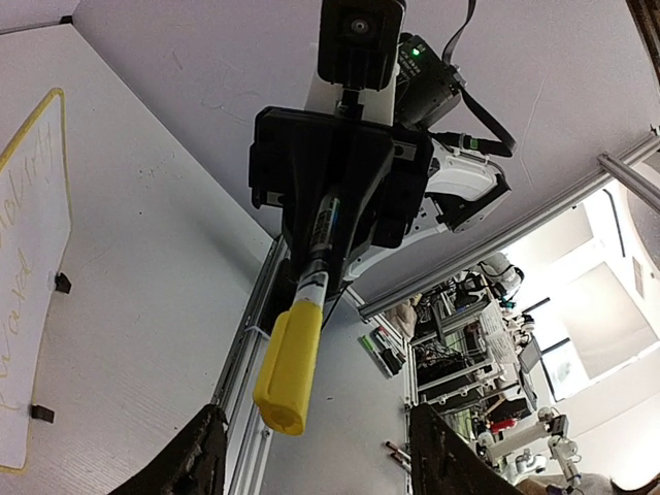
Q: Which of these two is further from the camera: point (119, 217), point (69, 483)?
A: Point (119, 217) is further away.
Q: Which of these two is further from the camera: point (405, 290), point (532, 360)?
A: Point (532, 360) is further away.
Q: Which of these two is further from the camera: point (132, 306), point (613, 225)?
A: Point (613, 225) is further away.
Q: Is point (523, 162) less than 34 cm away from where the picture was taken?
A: no
